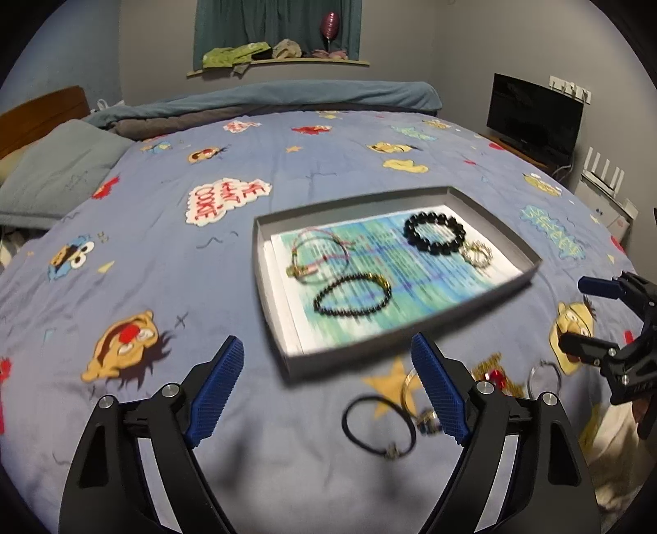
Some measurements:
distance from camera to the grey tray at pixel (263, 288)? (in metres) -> 0.213
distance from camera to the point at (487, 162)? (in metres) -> 0.573
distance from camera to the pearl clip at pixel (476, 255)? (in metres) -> 0.274
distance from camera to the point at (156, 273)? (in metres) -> 0.260
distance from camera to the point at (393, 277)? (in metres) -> 0.252
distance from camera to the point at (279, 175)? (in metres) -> 0.448
